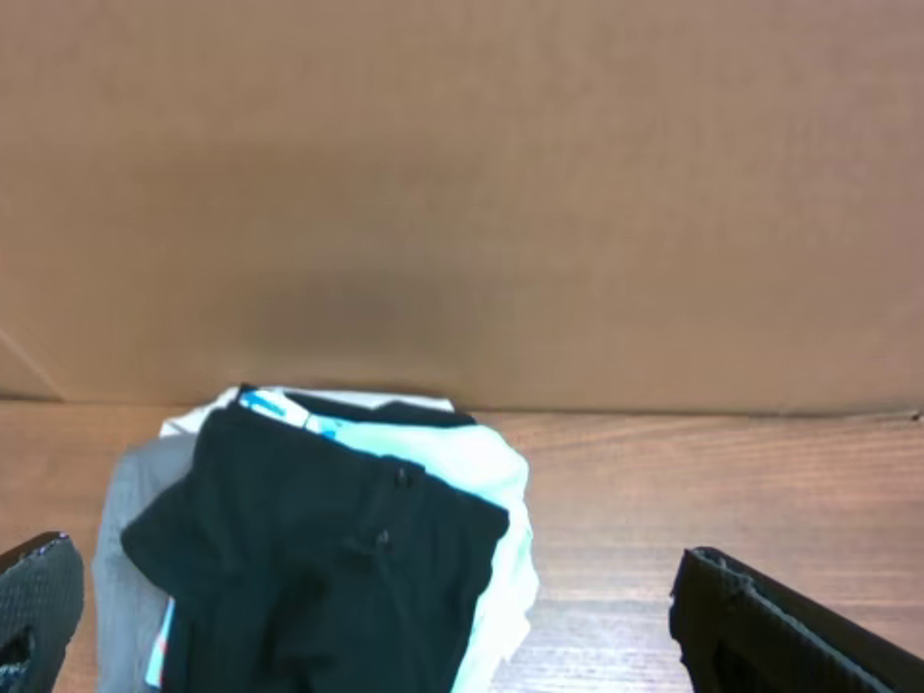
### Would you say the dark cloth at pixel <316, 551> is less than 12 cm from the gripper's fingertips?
no

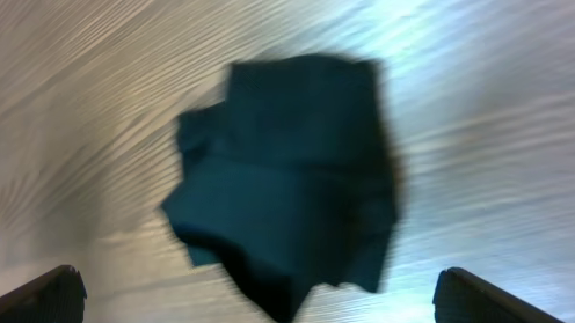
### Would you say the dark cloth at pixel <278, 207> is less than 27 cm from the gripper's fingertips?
yes

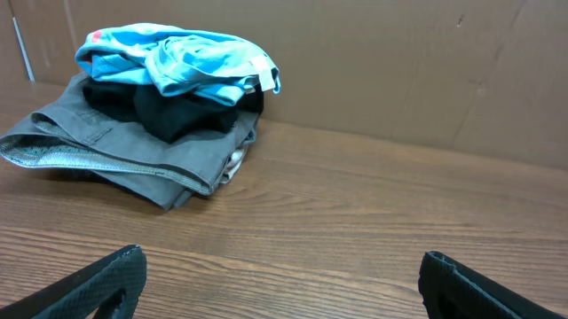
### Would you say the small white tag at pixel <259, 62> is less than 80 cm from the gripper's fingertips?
yes

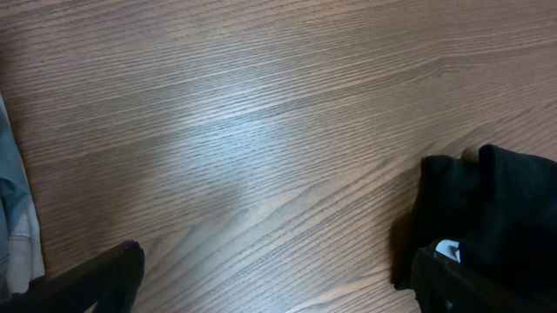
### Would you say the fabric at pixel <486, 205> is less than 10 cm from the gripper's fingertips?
no

